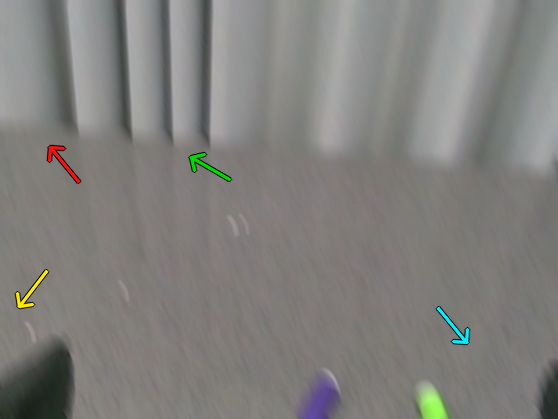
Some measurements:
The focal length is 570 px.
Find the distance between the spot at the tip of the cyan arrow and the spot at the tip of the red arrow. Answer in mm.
513 mm
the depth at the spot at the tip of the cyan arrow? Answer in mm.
429 mm
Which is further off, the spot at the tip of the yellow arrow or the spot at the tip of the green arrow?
The spot at the tip of the green arrow
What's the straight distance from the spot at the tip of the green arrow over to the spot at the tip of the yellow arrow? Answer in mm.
298 mm
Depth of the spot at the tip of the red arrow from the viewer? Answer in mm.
678 mm
